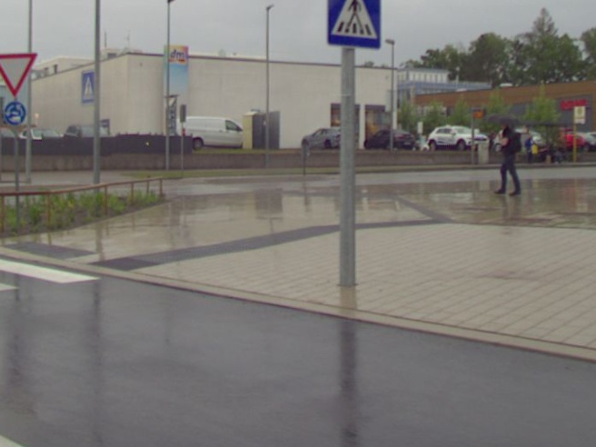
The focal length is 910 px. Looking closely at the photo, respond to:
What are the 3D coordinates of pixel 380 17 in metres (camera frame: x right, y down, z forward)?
(0.83, -2.04, 9.21)

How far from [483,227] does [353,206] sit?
4.98 m

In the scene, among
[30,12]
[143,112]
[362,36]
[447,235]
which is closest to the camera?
[362,36]

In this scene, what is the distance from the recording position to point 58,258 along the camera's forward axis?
11.5 meters

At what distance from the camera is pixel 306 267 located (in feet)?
33.2

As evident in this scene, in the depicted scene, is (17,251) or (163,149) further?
(163,149)

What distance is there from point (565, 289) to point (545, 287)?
0.19 m

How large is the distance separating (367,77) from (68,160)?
33437mm

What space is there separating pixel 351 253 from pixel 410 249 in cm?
76

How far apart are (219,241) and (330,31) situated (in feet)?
15.1

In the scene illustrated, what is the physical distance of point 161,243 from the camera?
12638mm

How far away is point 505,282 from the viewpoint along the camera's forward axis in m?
9.02

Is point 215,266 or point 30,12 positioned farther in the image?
point 30,12

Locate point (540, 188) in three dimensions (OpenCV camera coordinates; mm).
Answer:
(14795, -2186, 57383)

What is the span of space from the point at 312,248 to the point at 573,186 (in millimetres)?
50504

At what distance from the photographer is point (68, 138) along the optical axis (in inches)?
1665

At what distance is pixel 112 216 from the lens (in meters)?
18.0

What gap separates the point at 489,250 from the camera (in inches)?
434

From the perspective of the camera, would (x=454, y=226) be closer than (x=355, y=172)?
Yes

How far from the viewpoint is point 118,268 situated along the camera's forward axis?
10.6 m

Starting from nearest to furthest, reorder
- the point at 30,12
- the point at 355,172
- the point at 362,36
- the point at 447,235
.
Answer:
the point at 362,36 → the point at 447,235 → the point at 30,12 → the point at 355,172

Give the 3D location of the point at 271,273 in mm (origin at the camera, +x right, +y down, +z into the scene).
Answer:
(-299, 510, 9794)

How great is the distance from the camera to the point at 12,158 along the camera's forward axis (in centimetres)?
4085
